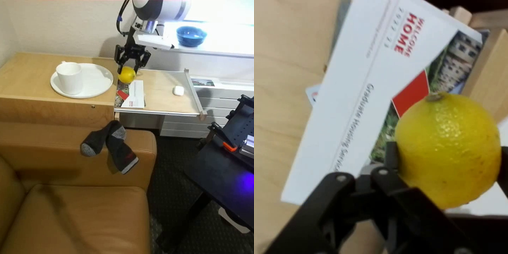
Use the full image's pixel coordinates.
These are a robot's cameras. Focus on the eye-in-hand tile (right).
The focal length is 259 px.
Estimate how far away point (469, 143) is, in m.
0.140
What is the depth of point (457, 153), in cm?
13.9
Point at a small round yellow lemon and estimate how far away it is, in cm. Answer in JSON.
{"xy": [447, 151], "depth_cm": 13.9}
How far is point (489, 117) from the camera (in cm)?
15.3
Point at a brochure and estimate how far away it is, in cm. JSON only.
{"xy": [377, 76], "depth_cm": 23.5}
